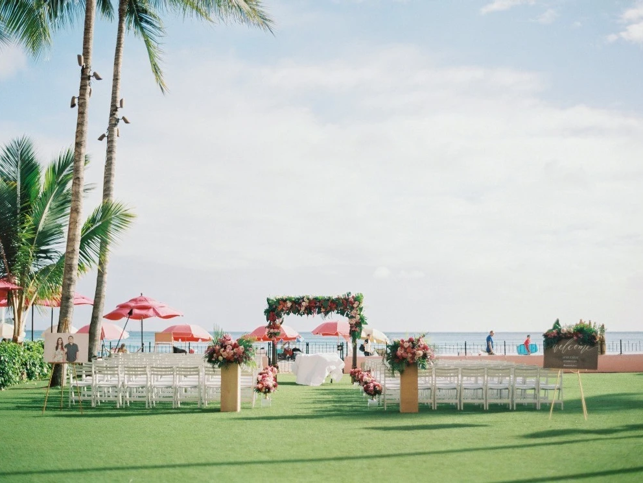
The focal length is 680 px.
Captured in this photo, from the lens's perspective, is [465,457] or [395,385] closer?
[465,457]

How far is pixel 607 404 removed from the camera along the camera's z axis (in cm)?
1428

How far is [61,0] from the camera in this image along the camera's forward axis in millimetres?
19757

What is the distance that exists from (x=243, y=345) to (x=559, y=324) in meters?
6.01

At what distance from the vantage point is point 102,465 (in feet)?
25.8

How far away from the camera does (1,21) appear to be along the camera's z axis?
18.7 meters

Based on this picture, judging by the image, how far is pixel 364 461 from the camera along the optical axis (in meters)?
8.00

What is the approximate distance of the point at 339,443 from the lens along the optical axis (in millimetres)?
9273

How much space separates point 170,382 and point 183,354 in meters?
4.89

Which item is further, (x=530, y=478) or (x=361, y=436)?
(x=361, y=436)

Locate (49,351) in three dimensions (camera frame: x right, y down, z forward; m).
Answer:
(-5.32, 2.15, 13.22)

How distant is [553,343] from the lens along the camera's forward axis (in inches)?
478

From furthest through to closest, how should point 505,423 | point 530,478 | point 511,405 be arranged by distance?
point 511,405
point 505,423
point 530,478

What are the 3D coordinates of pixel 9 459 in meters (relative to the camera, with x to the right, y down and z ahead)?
(-3.77, 2.63, 8.18)

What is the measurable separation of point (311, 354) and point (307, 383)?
101cm

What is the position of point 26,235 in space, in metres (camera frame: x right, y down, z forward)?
(-8.47, -0.18, 19.40)

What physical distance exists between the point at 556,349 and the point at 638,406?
3.11 meters

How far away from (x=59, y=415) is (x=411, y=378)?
21.7 feet

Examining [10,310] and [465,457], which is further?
[10,310]

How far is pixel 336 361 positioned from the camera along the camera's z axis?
22.1 m

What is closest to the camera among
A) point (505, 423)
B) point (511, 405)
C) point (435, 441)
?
point (435, 441)

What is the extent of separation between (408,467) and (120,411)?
7.48 metres

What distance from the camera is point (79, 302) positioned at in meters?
22.8
